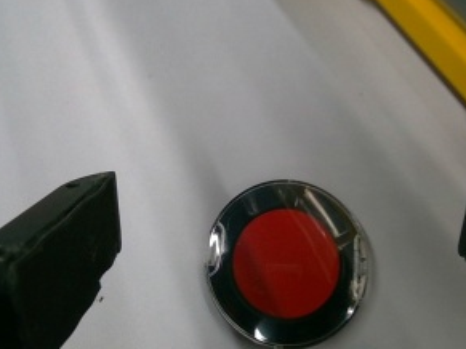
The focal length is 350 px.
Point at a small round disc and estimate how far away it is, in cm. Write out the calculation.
Location: (287, 260)
Edges: (228, 207), (344, 323)
Size in the image = √((344 - 228)² + (323 - 207)²) = 164 px
True size ≈ 6.2 cm
Distance from the camera = focal length × true size / size in the image = 350 × 6.2 / 164 = 13.2 cm
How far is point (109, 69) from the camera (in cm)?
18.0
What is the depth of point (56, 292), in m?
0.064
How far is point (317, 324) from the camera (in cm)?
12.6
